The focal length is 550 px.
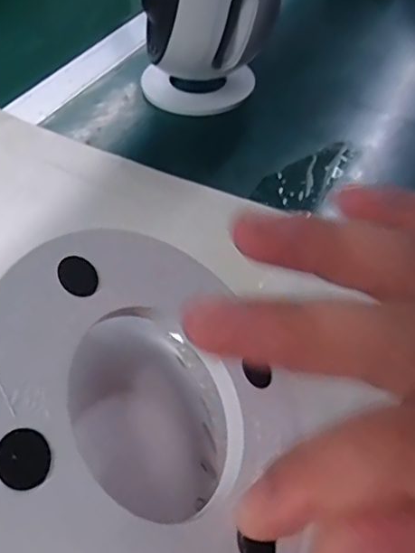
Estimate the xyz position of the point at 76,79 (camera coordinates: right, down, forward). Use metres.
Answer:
(-0.110, -0.166, 0.443)

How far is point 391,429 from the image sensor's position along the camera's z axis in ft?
0.384

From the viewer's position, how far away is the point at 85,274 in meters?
0.133

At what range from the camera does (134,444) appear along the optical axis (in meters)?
0.135

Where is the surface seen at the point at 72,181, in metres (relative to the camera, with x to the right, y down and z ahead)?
(-0.089, -0.063, 0.354)

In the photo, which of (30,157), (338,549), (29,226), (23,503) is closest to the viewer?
(23,503)

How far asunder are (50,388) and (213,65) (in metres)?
0.316

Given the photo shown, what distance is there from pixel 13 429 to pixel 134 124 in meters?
0.335

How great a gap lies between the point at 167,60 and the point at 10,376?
0.316m

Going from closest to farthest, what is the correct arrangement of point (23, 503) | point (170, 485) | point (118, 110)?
point (23, 503), point (170, 485), point (118, 110)

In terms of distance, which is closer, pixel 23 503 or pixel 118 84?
pixel 23 503

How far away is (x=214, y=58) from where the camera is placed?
0.370 meters

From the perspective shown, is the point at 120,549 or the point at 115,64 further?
the point at 115,64

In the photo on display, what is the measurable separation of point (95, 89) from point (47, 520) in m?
0.387

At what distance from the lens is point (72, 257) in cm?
13.2

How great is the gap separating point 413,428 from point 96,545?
0.217 feet

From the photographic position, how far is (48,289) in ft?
0.405

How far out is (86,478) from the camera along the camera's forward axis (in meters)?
0.110

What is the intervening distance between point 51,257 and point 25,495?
0.051 m

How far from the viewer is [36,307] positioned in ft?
0.393

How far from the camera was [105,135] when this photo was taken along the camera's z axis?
15.63 inches

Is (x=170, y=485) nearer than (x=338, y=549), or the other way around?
(x=338, y=549)

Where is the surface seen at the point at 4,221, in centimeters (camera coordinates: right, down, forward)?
(-12.5, -3.4, 33.0)
